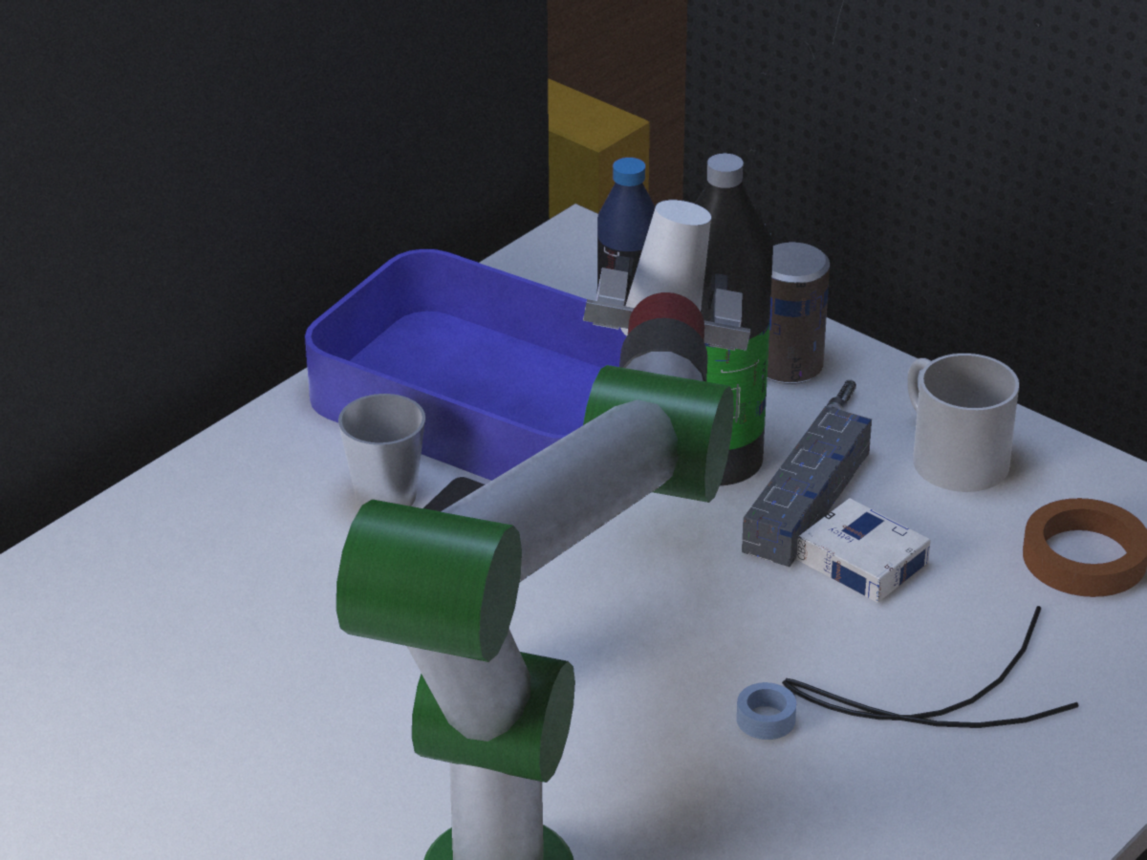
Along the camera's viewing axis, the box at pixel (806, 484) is 2.40 metres out.
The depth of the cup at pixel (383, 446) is 2.37 metres.
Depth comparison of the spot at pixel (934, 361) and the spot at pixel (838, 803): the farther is the spot at pixel (934, 361).
